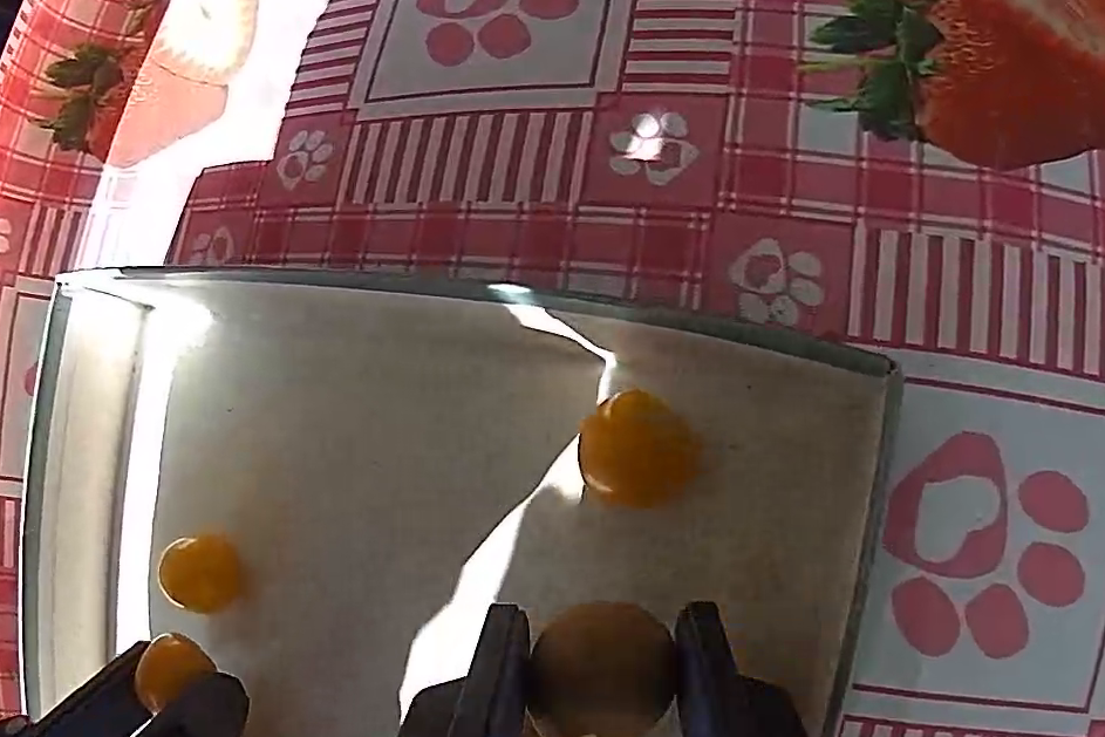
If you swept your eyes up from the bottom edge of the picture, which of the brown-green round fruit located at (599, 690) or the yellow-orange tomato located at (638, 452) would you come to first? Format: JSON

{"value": "the brown-green round fruit"}

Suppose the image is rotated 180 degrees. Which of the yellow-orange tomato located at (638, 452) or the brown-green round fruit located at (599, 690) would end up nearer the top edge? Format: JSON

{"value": "the brown-green round fruit"}

